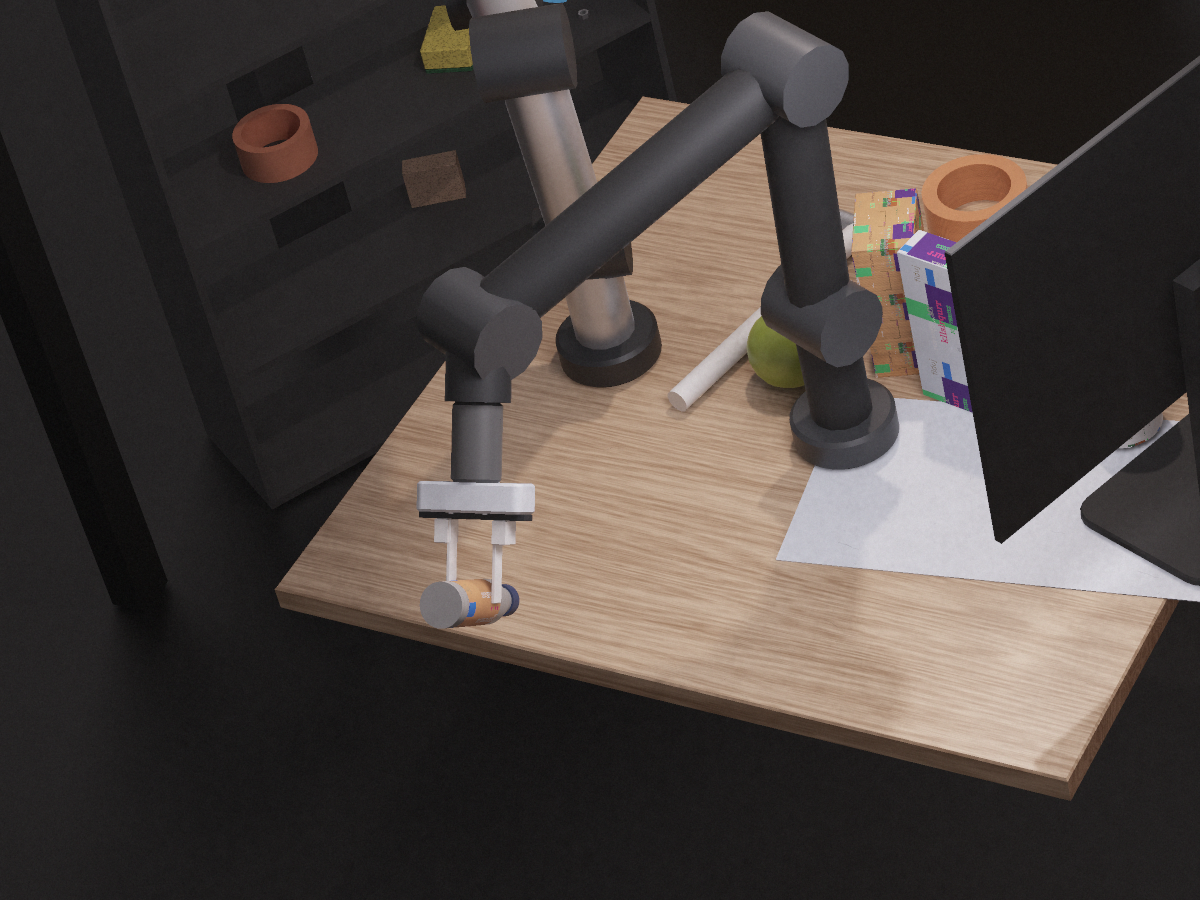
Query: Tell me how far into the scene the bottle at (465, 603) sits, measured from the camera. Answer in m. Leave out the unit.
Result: 3.51
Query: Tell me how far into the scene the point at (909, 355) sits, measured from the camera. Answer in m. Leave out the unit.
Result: 3.85
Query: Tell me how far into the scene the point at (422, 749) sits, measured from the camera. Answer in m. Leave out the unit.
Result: 4.73
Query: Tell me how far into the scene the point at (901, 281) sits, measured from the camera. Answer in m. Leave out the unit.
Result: 3.79
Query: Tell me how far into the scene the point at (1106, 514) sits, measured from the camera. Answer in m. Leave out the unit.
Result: 3.66
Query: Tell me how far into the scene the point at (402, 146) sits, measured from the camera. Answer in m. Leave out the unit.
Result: 4.92
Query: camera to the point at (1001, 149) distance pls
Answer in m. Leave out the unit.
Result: 5.37
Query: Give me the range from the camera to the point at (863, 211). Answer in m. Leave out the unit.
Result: 3.81
